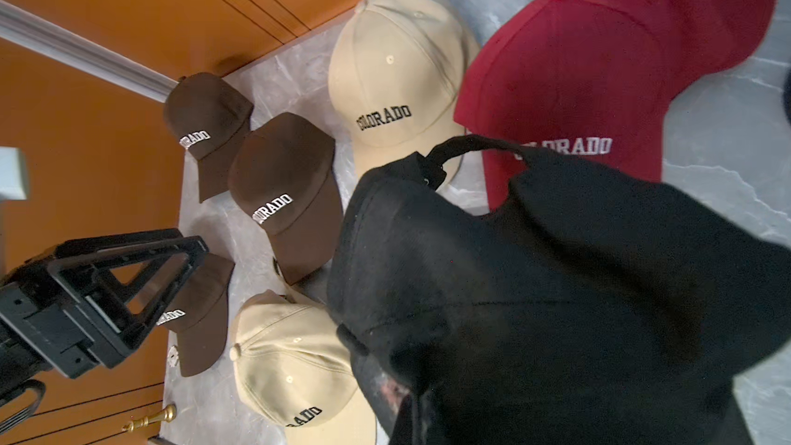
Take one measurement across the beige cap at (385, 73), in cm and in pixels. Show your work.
Real span ≈ 19.4 cm
Opposite edges: (329, 93), (476, 41)
Span in pixels = √((476 - 329)² + (93 - 41)²) = 156 px
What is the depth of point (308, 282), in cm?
49.6
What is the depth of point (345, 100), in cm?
39.4
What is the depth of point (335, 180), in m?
0.49
